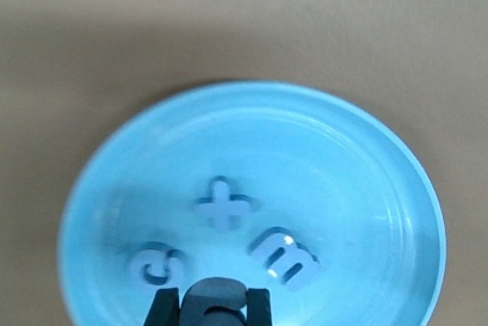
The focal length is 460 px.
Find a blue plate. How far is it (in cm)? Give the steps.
Location: (272, 186)
Edge pixels: (66, 208), (443, 230)
Size in pixels = sqrt((443 - 66)**2 + (230 - 208)**2) = 378 px
Actual size ~ 18.7 cm
Depth = focal length * actual size / size in pixels = 460 * 18.7 / 378 = 22.8 cm
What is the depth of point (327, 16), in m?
0.226
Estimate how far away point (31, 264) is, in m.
0.259
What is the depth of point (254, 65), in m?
0.231
